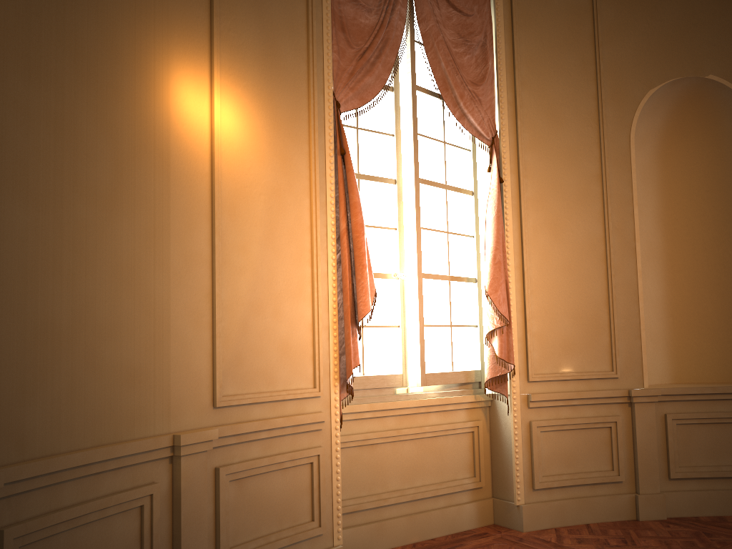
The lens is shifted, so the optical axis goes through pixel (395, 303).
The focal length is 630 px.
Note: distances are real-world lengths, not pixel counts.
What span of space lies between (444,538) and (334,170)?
2384mm

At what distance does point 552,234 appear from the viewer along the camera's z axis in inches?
174

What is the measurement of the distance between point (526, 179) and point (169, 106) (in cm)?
252

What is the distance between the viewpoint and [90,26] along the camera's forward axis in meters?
2.34

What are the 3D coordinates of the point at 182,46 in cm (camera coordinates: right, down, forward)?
(-94, -113, 279)

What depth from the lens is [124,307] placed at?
2.42 m

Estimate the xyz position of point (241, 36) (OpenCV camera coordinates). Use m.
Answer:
(-0.76, -1.32, 3.12)

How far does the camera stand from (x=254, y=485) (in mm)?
3002

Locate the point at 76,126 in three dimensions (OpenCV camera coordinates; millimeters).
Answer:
(-1132, -629, 2254)

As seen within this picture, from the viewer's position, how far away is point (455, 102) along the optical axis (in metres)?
4.21

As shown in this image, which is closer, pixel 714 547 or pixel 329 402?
pixel 329 402

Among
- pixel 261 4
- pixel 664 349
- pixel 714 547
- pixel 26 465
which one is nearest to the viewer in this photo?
pixel 26 465

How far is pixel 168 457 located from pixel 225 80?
1.75 metres

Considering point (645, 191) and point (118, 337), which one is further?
point (645, 191)

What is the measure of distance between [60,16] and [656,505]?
434 centimetres

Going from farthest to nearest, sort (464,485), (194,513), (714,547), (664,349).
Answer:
1. (664,349)
2. (464,485)
3. (714,547)
4. (194,513)

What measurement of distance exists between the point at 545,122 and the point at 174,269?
292 cm

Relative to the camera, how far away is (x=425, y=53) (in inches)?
163

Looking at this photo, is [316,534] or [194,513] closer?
[194,513]

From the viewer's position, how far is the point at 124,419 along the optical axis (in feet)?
7.85

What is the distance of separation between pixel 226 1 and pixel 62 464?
7.33ft

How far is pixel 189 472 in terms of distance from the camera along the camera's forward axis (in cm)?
262

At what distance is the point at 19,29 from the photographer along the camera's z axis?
2.03 metres
